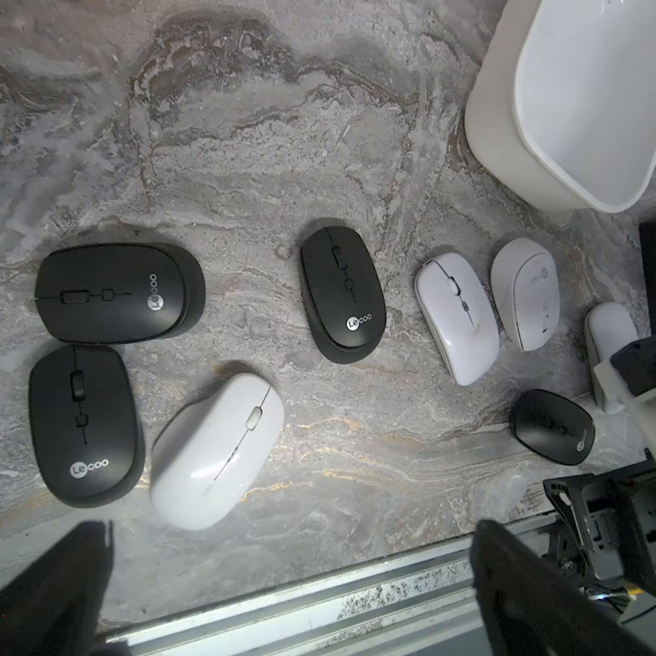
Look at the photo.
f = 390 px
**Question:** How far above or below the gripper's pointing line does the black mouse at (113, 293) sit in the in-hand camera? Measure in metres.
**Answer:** Looking through the wrist camera, the vertical separation between the gripper's forward line and the black mouse at (113, 293) is 0.003m up.

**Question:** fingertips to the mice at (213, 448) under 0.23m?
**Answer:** yes

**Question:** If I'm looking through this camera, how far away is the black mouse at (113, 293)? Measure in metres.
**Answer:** Seen from the camera, the black mouse at (113, 293) lies at a depth of 0.228m.

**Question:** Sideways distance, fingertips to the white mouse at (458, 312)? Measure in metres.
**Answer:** Taken left-right from the claw, the white mouse at (458, 312) is located 0.136m to the right.

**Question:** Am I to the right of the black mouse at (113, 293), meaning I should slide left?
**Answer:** yes

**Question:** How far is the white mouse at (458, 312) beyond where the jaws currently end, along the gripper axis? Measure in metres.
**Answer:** In the gripper's forward direction, the gap from the tips to the white mouse at (458, 312) measures 0.226m.

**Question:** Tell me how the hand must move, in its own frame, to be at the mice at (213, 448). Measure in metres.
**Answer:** In the tool frame, the offset from the fingertips to the mice at (213, 448) is 0.052m to the left, 0.092m down and 0.130m forward.

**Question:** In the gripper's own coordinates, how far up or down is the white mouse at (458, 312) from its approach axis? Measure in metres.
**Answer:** For the arm to point straight at the white mouse at (458, 312), its up/down shift in the end effector's frame is 0.043m down.

